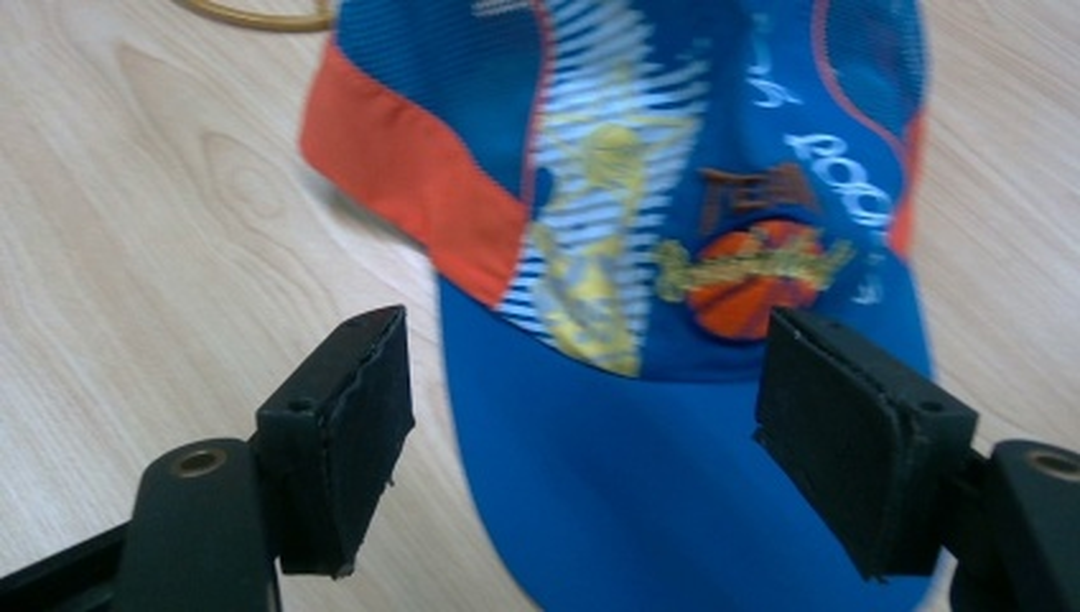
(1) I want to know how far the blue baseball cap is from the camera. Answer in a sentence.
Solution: From the viewpoint of this photo, the blue baseball cap is 131 mm away.
